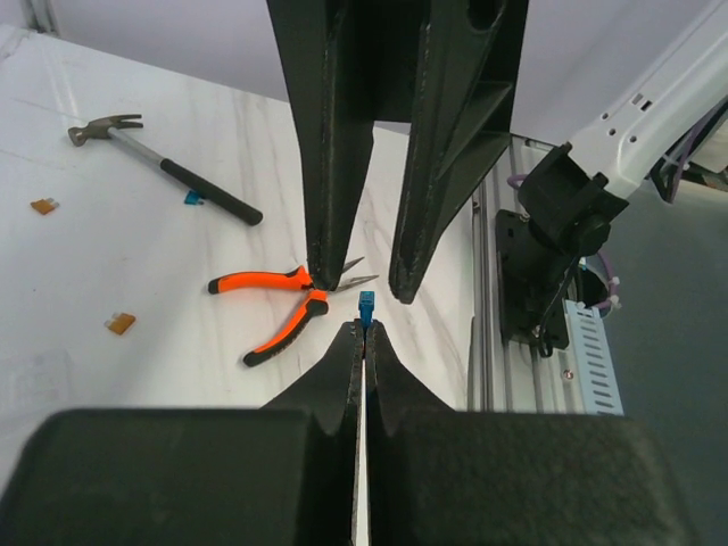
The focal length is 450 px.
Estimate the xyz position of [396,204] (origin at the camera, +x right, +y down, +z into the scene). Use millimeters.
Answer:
(40, -87, 549)

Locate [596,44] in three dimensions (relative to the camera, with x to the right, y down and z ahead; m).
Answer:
(0.315, -0.311, 0.596)

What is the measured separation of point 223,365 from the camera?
368 millimetres

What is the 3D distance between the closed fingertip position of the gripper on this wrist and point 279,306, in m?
0.277

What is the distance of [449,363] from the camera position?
0.416 metres

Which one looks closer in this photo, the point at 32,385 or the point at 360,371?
the point at 360,371

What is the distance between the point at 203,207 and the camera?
0.481m

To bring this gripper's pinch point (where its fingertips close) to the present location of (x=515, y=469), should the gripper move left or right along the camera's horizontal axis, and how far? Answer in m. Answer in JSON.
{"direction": "right", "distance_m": 0.017}

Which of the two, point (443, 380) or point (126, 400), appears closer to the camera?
point (126, 400)

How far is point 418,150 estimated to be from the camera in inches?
4.66

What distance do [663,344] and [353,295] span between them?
0.348 metres

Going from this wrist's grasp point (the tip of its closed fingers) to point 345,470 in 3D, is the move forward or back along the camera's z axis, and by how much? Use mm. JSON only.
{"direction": "back", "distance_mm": 91}

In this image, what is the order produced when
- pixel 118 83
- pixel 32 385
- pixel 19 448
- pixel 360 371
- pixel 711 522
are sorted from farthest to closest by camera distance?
pixel 118 83
pixel 711 522
pixel 32 385
pixel 19 448
pixel 360 371

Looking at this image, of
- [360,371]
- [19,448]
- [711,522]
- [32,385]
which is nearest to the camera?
[360,371]

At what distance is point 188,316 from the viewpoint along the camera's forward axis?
1.285ft

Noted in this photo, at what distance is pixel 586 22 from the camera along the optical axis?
575 millimetres

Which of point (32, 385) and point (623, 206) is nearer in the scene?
point (32, 385)

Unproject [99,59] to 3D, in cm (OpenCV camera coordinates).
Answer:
(-37.7, -30.7, 62.8)

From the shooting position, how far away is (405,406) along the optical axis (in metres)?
0.080

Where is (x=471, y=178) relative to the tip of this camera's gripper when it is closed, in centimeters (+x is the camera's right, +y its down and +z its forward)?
(4.3, -5.1, 0.0)

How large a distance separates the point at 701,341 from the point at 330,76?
562 millimetres

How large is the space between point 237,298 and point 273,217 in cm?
11.8

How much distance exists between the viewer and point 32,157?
0.478m

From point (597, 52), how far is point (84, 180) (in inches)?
26.20

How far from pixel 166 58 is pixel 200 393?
0.560 metres

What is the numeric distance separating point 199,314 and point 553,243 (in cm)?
34.3

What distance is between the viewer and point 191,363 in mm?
364
